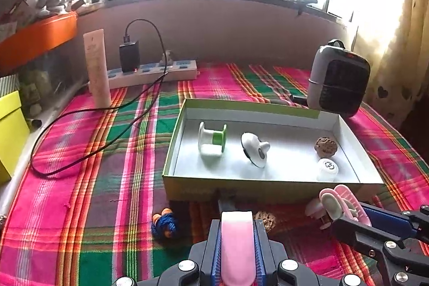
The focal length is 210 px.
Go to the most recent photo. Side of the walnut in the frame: right.
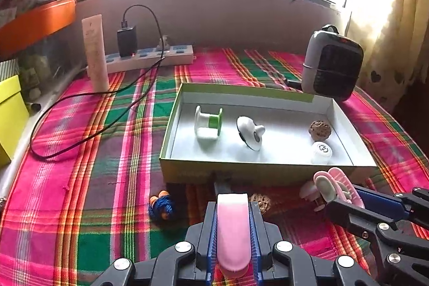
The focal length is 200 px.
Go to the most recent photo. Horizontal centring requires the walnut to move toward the left.
